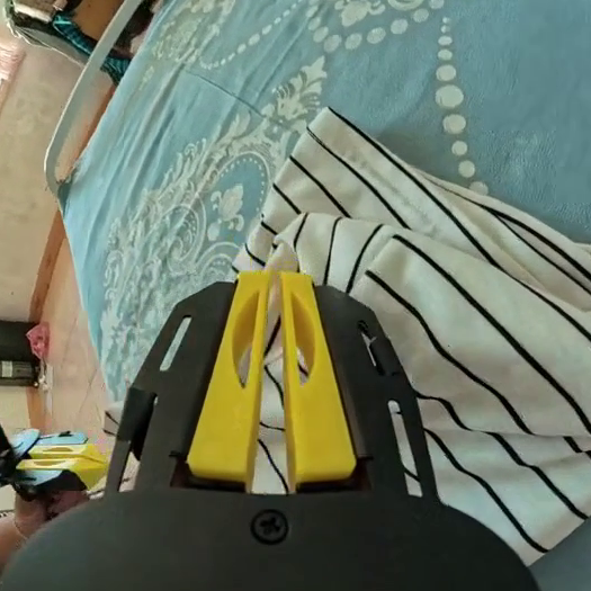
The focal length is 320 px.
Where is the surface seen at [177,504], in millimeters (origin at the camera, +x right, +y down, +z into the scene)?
(-20, 37, 47)

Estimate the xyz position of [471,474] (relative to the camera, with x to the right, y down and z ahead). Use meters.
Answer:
(0.094, 0.094, 0.139)

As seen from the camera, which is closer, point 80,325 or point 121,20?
point 121,20

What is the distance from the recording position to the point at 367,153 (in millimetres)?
201

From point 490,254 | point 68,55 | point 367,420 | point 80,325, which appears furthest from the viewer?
point 80,325

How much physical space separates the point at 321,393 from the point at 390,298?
9.2 centimetres

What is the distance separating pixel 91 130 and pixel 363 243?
299.7cm

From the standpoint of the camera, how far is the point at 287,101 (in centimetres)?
26.3

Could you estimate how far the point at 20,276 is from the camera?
8.533ft

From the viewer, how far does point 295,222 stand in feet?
0.70

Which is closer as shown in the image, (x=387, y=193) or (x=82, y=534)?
(x=82, y=534)

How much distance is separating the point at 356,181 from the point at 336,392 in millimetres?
165

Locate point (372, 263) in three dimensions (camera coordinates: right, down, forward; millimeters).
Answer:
(41, -16, 165)

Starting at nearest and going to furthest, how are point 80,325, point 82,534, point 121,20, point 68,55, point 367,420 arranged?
point 82,534 → point 367,420 → point 121,20 → point 68,55 → point 80,325

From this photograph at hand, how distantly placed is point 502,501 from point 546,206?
0.506 ft

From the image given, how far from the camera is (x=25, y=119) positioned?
1770 mm

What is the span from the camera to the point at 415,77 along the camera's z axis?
19.2cm

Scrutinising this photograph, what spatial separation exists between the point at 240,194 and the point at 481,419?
0.845ft

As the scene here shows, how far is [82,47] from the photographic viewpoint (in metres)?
1.34

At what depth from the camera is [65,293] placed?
2406mm

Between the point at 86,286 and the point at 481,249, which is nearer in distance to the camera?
the point at 481,249

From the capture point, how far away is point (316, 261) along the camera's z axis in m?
0.19

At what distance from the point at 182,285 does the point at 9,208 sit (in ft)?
10.69
